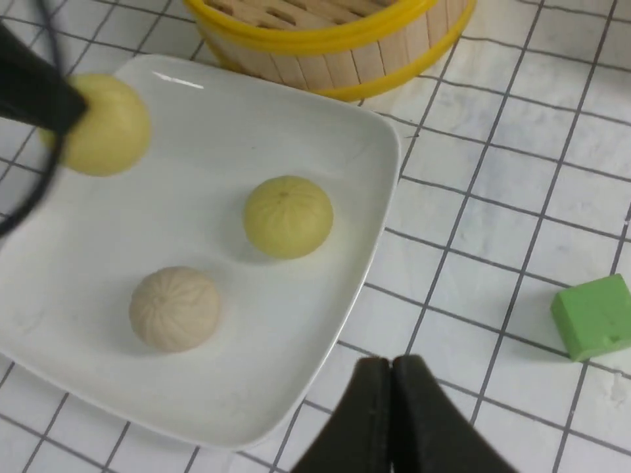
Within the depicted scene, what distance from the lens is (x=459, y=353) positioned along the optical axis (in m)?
0.34

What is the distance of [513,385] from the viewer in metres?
0.33

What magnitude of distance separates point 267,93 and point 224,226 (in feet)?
0.33

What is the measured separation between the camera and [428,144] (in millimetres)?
404

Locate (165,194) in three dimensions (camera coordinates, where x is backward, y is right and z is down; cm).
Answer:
(-42.8, -10.4, -2.9)

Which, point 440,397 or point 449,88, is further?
point 449,88

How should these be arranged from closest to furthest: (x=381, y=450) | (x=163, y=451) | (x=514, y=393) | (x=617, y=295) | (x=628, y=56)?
(x=381, y=450) → (x=617, y=295) → (x=514, y=393) → (x=163, y=451) → (x=628, y=56)

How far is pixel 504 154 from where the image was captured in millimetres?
387

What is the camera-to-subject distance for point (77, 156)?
0.31 m

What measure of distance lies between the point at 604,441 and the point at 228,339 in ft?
0.73

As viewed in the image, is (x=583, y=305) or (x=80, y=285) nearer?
(x=583, y=305)

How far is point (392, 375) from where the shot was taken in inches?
4.09

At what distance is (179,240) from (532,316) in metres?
0.23

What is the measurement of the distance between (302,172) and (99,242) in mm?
148

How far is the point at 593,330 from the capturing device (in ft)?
0.97

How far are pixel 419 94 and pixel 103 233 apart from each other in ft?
0.79

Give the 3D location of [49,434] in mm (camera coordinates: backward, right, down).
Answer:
(-381, -163, 122)

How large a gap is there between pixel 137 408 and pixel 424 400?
0.31 m

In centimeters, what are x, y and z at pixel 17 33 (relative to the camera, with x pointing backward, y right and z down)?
(-53.8, -25.4, -17.4)

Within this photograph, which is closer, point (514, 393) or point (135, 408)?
point (514, 393)

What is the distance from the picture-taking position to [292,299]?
374mm

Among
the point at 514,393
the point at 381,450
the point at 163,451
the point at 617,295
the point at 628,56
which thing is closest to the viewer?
the point at 381,450

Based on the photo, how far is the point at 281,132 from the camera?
0.42 metres
